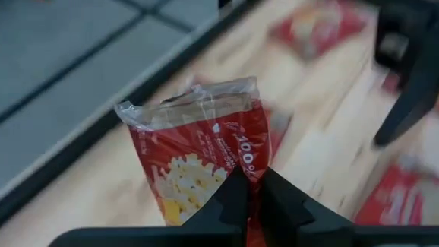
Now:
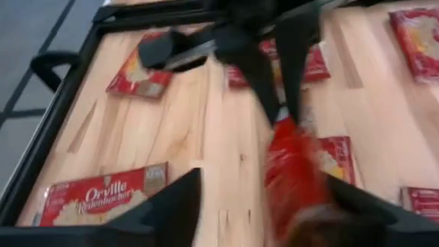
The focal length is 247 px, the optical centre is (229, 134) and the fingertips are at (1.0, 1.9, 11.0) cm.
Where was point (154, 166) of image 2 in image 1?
[281, 111]
